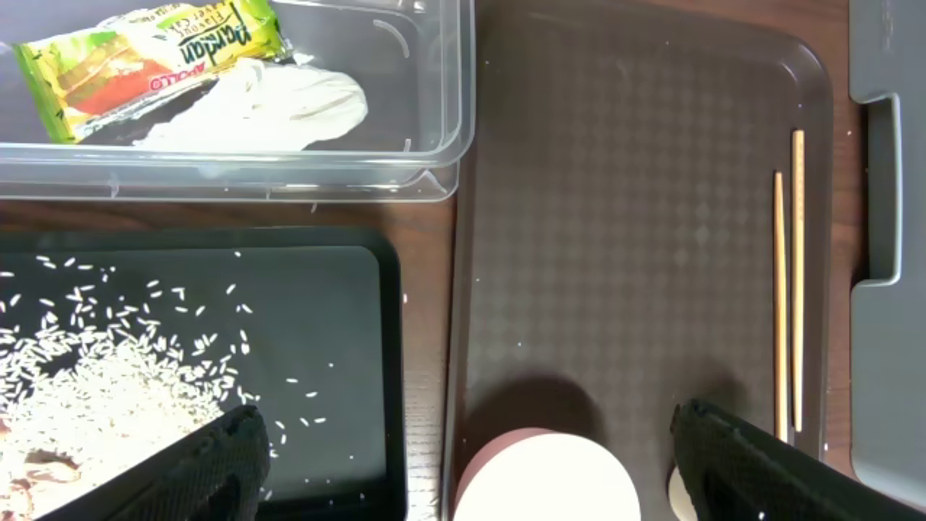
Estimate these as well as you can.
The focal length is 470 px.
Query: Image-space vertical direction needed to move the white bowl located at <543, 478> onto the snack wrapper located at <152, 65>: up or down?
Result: Up
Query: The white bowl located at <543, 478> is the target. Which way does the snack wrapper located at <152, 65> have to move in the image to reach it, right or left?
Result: Right
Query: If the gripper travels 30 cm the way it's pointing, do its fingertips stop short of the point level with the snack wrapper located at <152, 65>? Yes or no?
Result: No
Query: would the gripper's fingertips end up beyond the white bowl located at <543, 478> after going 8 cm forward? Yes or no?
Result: No
